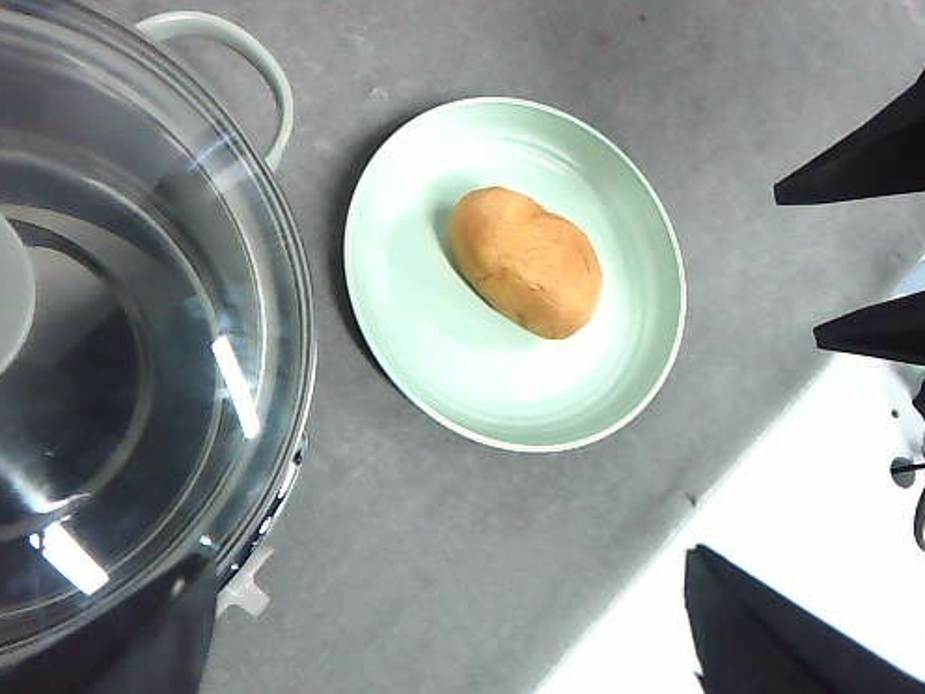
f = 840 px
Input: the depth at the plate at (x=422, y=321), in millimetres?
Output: 465 millimetres
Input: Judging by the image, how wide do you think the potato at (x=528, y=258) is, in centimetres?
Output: 6 centimetres
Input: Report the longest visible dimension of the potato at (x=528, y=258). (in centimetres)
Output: 9 centimetres
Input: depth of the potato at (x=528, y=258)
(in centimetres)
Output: 44 centimetres
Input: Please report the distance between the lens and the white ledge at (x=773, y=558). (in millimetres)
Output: 505 millimetres
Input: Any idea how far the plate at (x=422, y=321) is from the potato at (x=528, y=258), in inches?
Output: 3 inches
